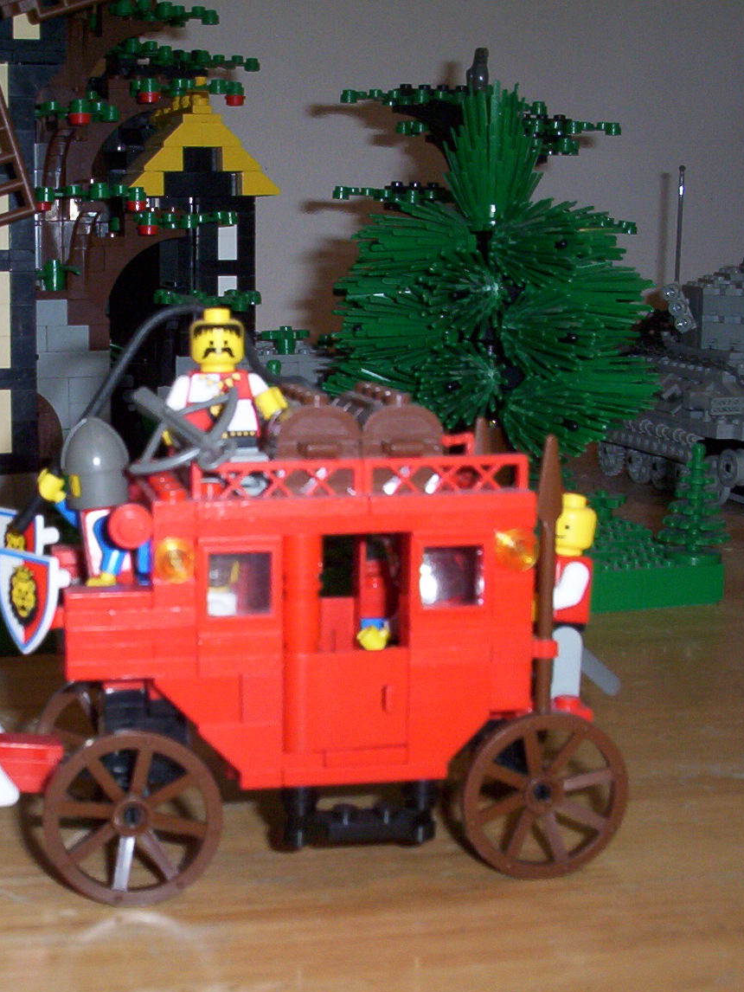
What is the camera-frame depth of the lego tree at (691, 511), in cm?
55.4
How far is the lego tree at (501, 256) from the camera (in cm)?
55.5
